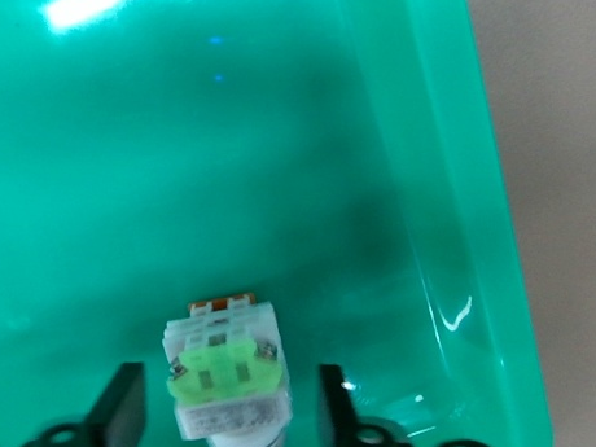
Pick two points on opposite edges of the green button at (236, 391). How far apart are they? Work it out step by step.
True span ≈ 3.7 cm
Opposite edges: (174, 404), (289, 381)
Span in the image = √((289 − 174)² + (404 − 381)²) = 117 px
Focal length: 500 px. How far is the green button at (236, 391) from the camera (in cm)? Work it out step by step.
Distance from the camera = focal length × true span / span in the image = 500 × 3.7 / 117 = 15.8 cm
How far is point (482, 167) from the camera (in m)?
0.139
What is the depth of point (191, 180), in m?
0.166
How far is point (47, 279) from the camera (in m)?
0.174
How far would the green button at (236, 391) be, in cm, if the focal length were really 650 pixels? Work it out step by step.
Distance from the camera = focal length × true span / span in the image = 650 × 3.7 / 117 = 20.6 cm
